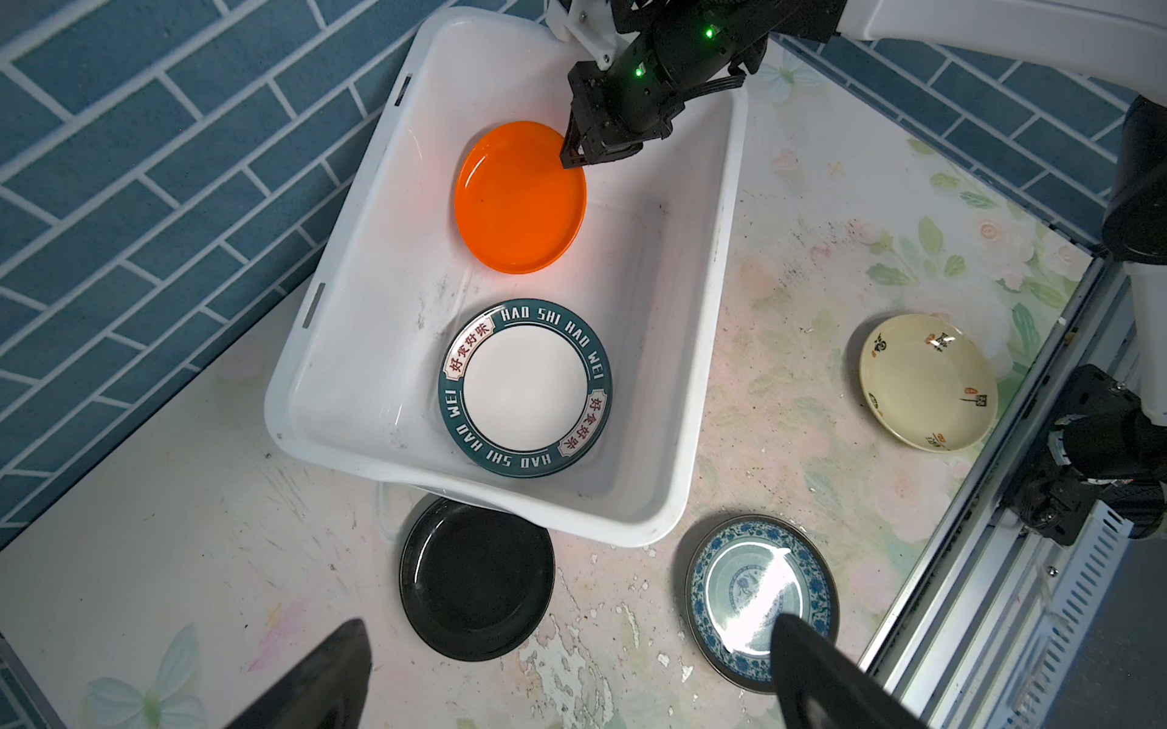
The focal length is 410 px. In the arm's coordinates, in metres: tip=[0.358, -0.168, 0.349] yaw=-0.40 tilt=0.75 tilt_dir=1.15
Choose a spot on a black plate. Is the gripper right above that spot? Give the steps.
Black plate: pixel (476, 555)
Where the gripper would land: (558, 552)
Gap right in the picture ≈ -0.082 m
Gap up in the picture ≈ -0.001 m
Picture right, in the arm's axes = (cos(yaw), sin(yaw)) = (cos(-0.40), sin(-0.40)) = (0.921, -0.389)
Picture up, in the arm's axes = (-sin(yaw), cos(yaw)) = (0.389, 0.921)
Move = gap right * picture right + gap up * picture up = -0.082 * (0.921, -0.389) + (-0.001) * (0.389, 0.921) = (-0.076, 0.031) m
Target = tip + move = (0.358, -0.168) + (-0.076, 0.031) = (0.282, -0.137) m
Distance to move = sqrt((-0.076)^2 + 0.031^2) = 0.082 m
Lined up (within 0.02 m)? 0.082 >= 0.02, so no
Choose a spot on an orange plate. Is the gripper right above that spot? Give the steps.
Orange plate: pixel (520, 201)
Where the gripper would land: (558, 552)
Gap right in the picture ≈ -0.041 m
Gap up in the picture ≈ 0.349 m
Picture right, in the arm's axes = (cos(yaw), sin(yaw)) = (cos(-0.40), sin(-0.40)) = (0.921, -0.389)
Picture up, in the arm's axes = (-sin(yaw), cos(yaw)) = (0.389, 0.921)
Move = gap right * picture right + gap up * picture up = -0.041 * (0.921, -0.389) + 0.349 * (0.389, 0.921) = (0.098, 0.337) m
Target = tip + move = (0.358, -0.168) + (0.098, 0.337) = (0.456, 0.169) m
Distance to move = sqrt(0.098^2 + 0.337^2) = 0.351 m
Lined up (within 0.02 m)? 0.351 >= 0.02, so no
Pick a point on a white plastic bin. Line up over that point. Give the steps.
White plastic bin: pixel (399, 287)
Where the gripper would land: (558, 552)
Gap right in the picture ≈ -0.158 m
Gap up in the picture ≈ 0.238 m
Picture right, in the arm's axes = (cos(yaw), sin(yaw)) = (cos(-0.40), sin(-0.40)) = (0.921, -0.389)
Picture up, in the arm's axes = (-sin(yaw), cos(yaw)) = (0.389, 0.921)
Move = gap right * picture right + gap up * picture up = -0.158 * (0.921, -0.389) + 0.238 * (0.389, 0.921) = (-0.053, 0.281) m
Target = tip + move = (0.358, -0.168) + (-0.053, 0.281) = (0.305, 0.113) m
Distance to move = sqrt((-0.053)^2 + 0.281^2) = 0.286 m
Lined up before moving (within 0.02 m)? 0.286 >= 0.02, so no
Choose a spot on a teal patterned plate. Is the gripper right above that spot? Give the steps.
Teal patterned plate: pixel (760, 573)
Where the gripper would land: (558, 552)
Gap right in the picture ≈ 0.204 m
Gap up in the picture ≈ -0.021 m
Picture right, in the arm's axes = (cos(yaw), sin(yaw)) = (cos(-0.40), sin(-0.40)) = (0.921, -0.389)
Picture up, in the arm's axes = (-sin(yaw), cos(yaw)) = (0.389, 0.921)
Move = gap right * picture right + gap up * picture up = 0.204 * (0.921, -0.389) + (-0.021) * (0.389, 0.921) = (0.180, -0.099) m
Target = tip + move = (0.358, -0.168) + (0.180, -0.099) = (0.538, -0.267) m
Distance to move = sqrt(0.180^2 + (-0.099)^2) = 0.205 m
Lined up (within 0.02 m)? 0.205 >= 0.02, so no
